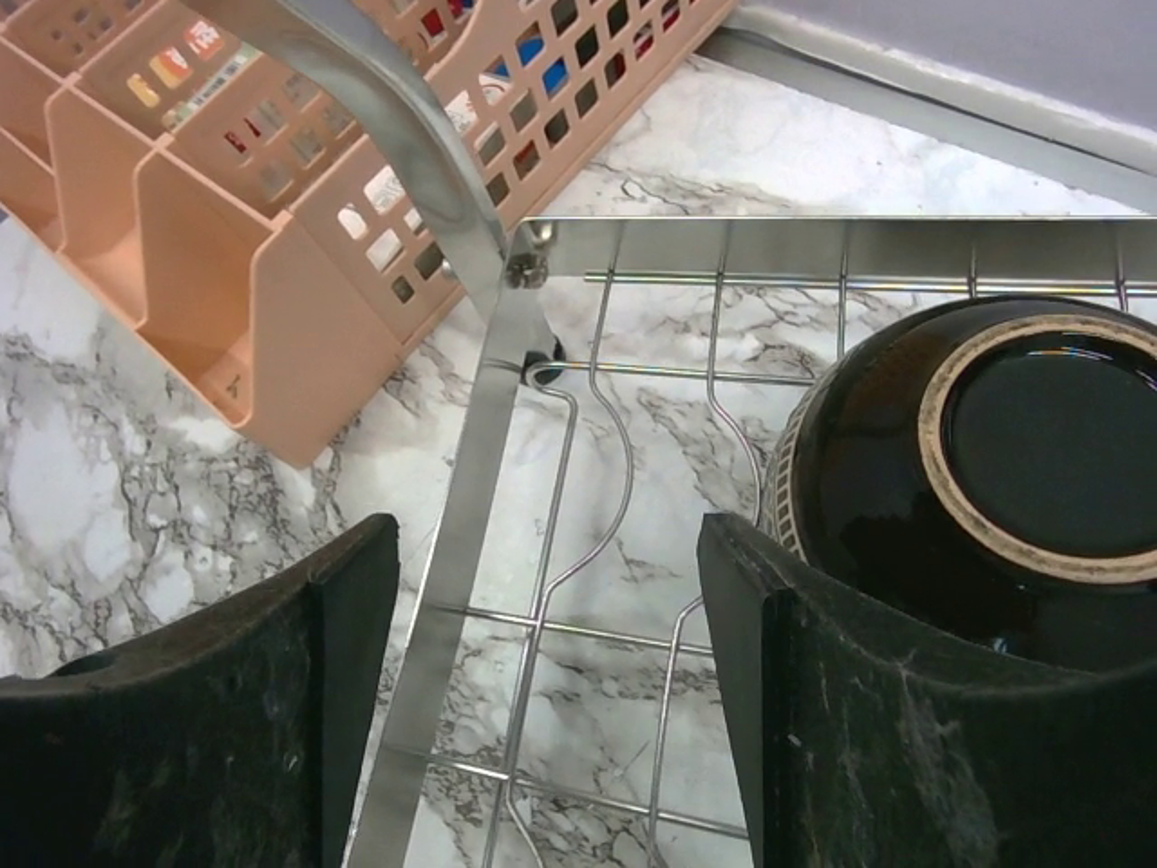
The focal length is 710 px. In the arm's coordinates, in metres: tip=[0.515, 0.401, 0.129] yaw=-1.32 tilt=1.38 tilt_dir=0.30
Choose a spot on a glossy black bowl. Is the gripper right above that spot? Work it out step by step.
Glossy black bowl: pixel (966, 469)
Going straight down, the gripper lands at: (628, 634)
Gap right in the image ≈ 0.080 m
Gap up in the image ≈ 0.000 m
Image right, in the arm's axes = (cos(yaw), sin(yaw)) = (cos(-1.32), sin(-1.32)) = (0.248, -0.969)
Image up, in the arm's axes = (-sin(yaw), cos(yaw)) = (0.969, 0.248)
Move = gap right * image right + gap up * image up = 0.080 * (0.248, -0.969) + 0.000 * (0.969, 0.248) = (0.020, -0.078) m
New position = tip + move = (0.515, 0.401) + (0.020, -0.078) = (0.535, 0.323) m
Length of the move = sqrt(0.020^2 + (-0.078)^2) = 0.081 m
Lined up (within 0.02 m)? 0.081 >= 0.02, so no
